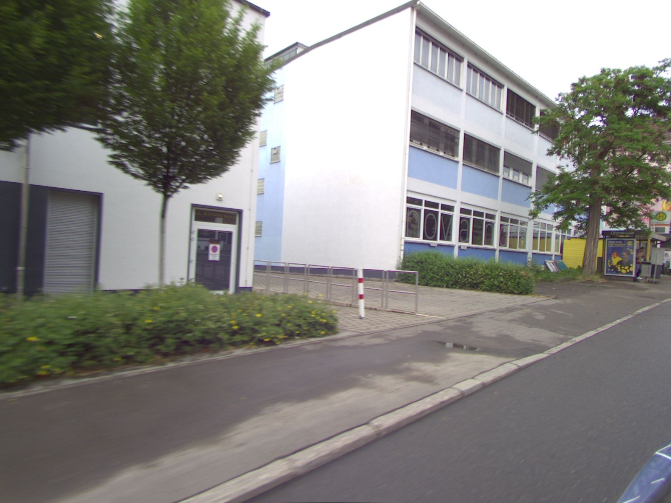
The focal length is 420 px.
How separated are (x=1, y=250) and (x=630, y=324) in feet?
44.4

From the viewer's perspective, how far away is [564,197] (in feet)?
65.5

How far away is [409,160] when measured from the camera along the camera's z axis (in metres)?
16.9

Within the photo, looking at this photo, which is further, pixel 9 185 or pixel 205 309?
pixel 9 185

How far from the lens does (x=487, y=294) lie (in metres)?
12.3

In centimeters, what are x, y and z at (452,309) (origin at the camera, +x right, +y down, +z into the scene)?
(268, 128, 951)

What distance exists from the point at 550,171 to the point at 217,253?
899 inches

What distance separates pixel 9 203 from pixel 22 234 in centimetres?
72

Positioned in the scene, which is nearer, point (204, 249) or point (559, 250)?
point (204, 249)

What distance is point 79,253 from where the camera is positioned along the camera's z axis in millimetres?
10362

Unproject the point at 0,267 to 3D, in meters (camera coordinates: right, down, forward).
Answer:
(-7.39, 0.33, 9.16)

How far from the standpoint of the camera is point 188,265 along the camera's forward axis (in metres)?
12.0

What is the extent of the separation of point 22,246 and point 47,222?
833 millimetres

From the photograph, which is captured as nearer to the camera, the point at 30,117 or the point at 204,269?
the point at 30,117

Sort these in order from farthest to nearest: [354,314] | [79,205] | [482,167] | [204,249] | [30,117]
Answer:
[482,167], [204,249], [79,205], [354,314], [30,117]

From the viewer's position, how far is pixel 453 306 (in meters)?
9.92

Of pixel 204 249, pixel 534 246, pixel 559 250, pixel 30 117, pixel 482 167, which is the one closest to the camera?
pixel 30 117

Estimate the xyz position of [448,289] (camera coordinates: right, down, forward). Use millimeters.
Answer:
(3695, 1176, 13667)

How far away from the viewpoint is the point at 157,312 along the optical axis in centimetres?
496

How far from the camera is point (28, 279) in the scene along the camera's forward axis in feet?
31.1

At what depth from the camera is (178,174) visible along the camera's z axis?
7.32m

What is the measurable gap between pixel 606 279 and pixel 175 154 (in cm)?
1970

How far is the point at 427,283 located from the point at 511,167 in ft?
37.7
